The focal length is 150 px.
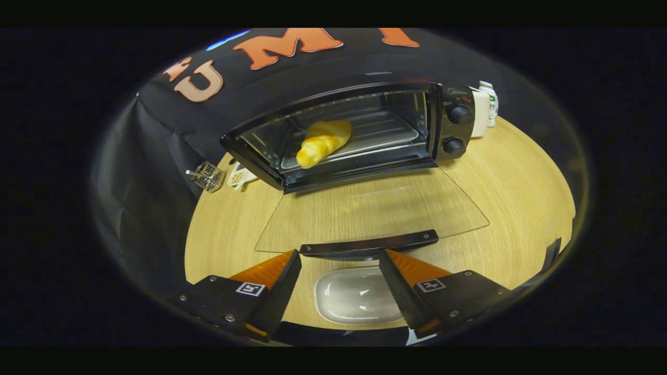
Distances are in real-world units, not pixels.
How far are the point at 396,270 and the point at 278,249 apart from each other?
0.236 meters

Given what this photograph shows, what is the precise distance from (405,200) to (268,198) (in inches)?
12.23

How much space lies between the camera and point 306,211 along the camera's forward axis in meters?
0.297

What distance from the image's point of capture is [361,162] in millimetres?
277

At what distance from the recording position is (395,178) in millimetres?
265

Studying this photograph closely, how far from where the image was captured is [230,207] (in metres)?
0.393

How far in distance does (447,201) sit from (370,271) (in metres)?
0.200

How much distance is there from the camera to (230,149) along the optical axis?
0.635ft

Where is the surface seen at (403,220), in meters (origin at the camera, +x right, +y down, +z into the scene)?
(0.132, 0.037, 0.222)

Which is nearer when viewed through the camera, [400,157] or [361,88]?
[361,88]

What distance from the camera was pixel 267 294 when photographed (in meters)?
0.070

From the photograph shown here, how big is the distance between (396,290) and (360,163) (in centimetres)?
24.0

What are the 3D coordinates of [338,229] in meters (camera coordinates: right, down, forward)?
(0.021, 0.053, 0.256)

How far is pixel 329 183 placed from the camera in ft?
0.985

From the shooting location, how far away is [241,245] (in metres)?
0.299

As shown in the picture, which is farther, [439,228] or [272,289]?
[439,228]

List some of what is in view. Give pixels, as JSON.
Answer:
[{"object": "door handle", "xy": [369, 244]}, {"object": "croissant", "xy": [323, 141]}, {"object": "toaster oven", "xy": [354, 133]}, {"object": "white dish", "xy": [354, 295]}, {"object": "table", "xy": [520, 198]}, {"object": "lowered glass door", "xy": [375, 208]}]

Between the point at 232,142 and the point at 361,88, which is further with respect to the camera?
the point at 232,142
